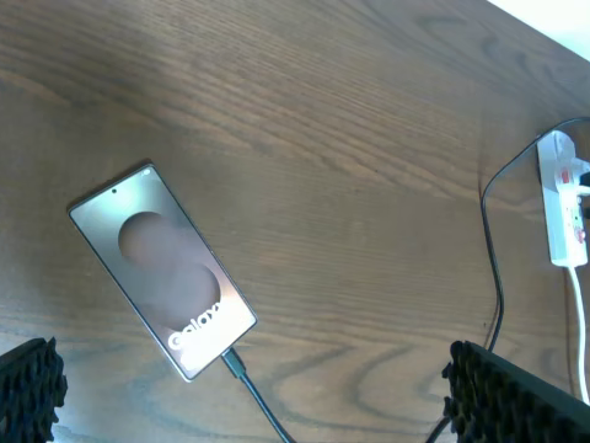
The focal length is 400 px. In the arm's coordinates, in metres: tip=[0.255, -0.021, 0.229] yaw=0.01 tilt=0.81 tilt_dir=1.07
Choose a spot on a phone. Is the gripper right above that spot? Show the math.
Phone: at (132, 222)
Going straight down, the gripper lands at: (115, 329)
Error right in the picture ≈ 0.005 m
Error up in the picture ≈ 0.083 m
Picture right, in the arm's axes = (cos(yaw), sin(yaw)) = (cos(0.01), sin(0.01)) = (1.000, 0.010)
Picture up, in the arm's axes = (-sin(yaw), cos(yaw)) = (-0.010, 1.000)
Move = error right × picture right + error up × picture up = 0.005 × (1.000, 0.010) + 0.083 × (-0.010, 1.000) = (0.004, 0.083) m
New position = tip + move = (0.255, -0.021) + (0.004, 0.083) = (0.259, 0.062) m
Distance to move = √(0.004² + 0.083²) = 0.083 m
Lined up (within 0.02 m)? 0.083 ≥ 0.02, so no
